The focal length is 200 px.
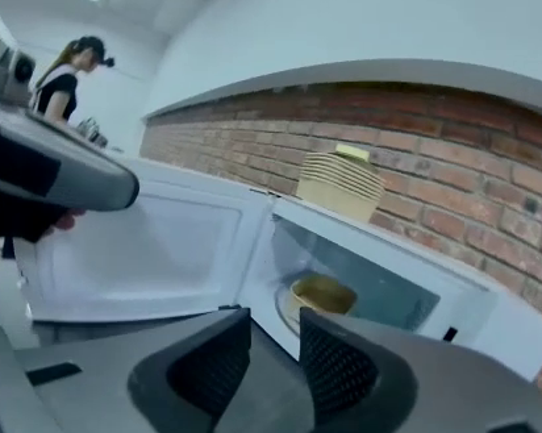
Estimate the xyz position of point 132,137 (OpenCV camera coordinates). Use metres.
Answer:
(-2.124, -1.195, 2.559)

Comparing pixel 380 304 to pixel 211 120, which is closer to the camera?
pixel 380 304

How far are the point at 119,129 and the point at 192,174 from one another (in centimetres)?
329.7

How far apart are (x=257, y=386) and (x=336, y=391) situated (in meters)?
0.224

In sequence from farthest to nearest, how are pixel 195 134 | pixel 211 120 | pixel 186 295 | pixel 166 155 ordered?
pixel 166 155
pixel 195 134
pixel 211 120
pixel 186 295

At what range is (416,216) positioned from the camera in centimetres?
41.8

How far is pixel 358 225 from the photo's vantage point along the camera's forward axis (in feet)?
0.805

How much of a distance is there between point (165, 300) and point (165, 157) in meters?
1.879

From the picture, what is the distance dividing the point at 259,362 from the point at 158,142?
96.64 inches

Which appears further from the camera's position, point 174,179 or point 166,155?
point 166,155

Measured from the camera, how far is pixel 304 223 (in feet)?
0.970

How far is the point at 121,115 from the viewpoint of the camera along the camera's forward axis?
234.4 cm

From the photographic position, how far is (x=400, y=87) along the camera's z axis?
17.52 inches

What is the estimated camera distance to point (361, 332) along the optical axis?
3.01 inches

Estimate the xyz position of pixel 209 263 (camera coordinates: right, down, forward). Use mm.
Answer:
(-100, 77, 313)

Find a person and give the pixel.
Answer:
[65, 82]

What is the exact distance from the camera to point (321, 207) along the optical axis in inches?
12.96

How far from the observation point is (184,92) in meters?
1.260
